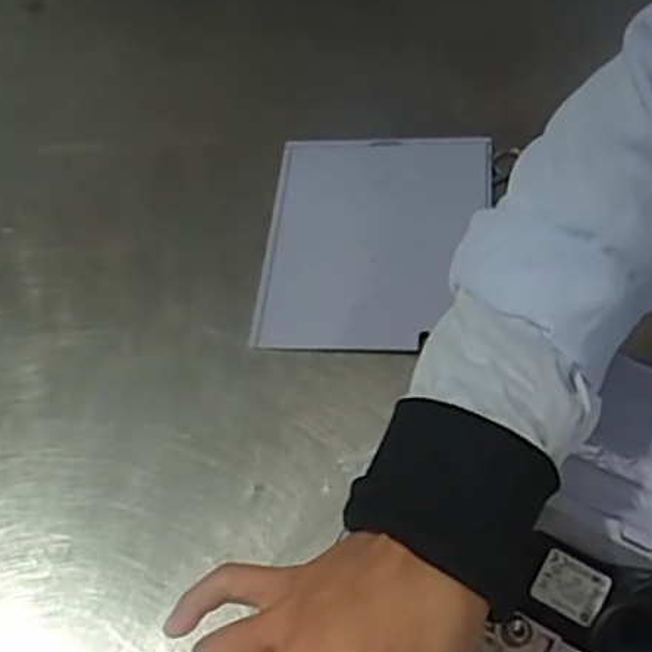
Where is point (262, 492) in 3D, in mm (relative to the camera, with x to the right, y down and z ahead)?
(-41, 106, 523)

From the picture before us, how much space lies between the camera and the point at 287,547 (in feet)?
1.660

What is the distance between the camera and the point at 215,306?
61.6cm

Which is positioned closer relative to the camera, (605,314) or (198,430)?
(605,314)

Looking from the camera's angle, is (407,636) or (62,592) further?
(62,592)

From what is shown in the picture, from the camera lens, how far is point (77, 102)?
763 millimetres

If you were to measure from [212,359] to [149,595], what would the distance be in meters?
0.166

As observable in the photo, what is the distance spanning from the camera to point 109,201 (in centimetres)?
68.3

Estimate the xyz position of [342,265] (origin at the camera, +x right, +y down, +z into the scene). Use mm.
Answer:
(13, -45, 610)

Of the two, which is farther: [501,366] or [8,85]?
[8,85]

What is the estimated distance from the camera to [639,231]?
0.332m

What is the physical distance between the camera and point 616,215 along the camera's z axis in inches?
12.97

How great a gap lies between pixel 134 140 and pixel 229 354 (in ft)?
0.875

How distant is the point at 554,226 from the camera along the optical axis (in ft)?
1.100

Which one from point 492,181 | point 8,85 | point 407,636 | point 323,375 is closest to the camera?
point 407,636

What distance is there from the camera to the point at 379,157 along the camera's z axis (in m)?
0.658

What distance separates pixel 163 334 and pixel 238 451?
11.4cm

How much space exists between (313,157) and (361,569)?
424 millimetres

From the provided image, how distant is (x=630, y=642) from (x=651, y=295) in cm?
15.5

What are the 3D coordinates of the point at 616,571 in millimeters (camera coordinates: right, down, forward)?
(138, 117, 383)

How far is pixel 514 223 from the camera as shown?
0.345m

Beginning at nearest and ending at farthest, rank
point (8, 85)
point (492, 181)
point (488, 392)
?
1. point (488, 392)
2. point (492, 181)
3. point (8, 85)

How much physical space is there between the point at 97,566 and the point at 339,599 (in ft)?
0.884
